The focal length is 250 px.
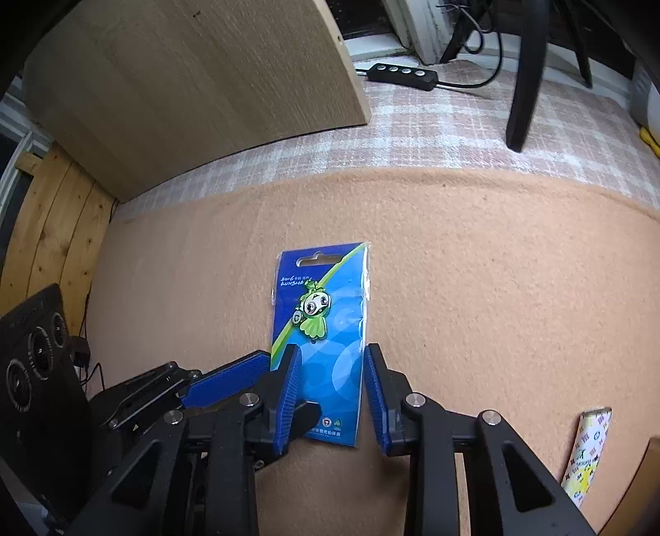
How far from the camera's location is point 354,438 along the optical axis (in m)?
0.113

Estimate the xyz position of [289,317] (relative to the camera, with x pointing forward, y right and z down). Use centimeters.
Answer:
(14.4, -2.4, 1.8)

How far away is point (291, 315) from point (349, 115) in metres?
0.157

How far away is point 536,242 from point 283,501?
0.220 m

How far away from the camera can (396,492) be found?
101mm

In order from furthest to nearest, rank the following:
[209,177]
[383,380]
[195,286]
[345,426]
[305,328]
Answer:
[209,177]
[195,286]
[305,328]
[345,426]
[383,380]

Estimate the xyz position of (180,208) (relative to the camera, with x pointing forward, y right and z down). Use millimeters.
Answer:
(254, -179, -93)

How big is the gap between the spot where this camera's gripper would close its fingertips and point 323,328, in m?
0.016

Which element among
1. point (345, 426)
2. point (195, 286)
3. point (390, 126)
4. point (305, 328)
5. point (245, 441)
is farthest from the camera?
point (195, 286)

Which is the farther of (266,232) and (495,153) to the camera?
(266,232)

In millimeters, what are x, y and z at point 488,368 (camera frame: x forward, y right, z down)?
(102, 76, 39)

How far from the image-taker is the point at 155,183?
318 mm

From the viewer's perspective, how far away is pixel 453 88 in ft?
0.493

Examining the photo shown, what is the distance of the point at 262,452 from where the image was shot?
0.064 meters

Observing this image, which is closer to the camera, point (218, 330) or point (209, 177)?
point (218, 330)

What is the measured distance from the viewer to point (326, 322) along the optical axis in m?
0.135

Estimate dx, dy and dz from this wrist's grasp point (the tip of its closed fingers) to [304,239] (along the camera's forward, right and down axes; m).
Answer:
(0.034, -0.018, -0.067)

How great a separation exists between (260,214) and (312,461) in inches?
6.97

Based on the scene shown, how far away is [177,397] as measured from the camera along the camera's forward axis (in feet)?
0.374

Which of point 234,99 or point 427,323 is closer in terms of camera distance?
point 427,323

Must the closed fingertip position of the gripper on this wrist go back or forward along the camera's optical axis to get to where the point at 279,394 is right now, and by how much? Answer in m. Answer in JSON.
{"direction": "back", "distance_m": 0.047}

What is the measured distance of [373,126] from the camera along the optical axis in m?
0.170

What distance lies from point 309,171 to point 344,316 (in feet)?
0.388

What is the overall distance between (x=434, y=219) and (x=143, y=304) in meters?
0.309

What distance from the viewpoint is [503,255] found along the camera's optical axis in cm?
11.1

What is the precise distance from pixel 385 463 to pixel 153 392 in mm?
133

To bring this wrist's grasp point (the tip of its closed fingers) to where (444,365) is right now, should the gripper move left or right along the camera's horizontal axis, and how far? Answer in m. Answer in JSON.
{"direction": "right", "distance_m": 0.054}
